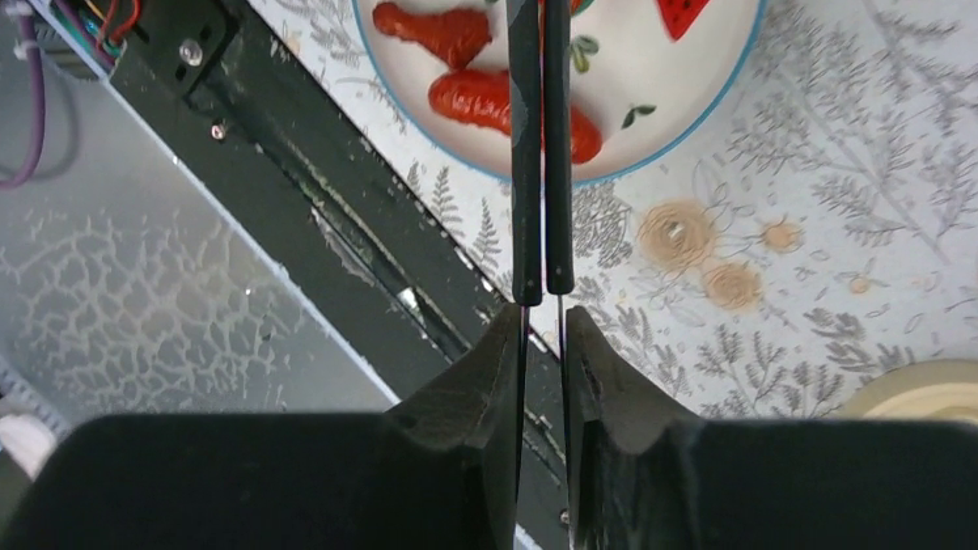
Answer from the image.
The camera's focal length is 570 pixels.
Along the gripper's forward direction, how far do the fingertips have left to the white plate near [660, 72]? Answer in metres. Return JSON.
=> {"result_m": 0.160}
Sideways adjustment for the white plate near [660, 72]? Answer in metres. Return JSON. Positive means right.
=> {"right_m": 0.055}
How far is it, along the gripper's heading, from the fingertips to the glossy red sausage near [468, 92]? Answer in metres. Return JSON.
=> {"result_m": 0.155}
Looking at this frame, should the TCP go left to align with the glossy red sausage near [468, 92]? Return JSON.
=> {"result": true}
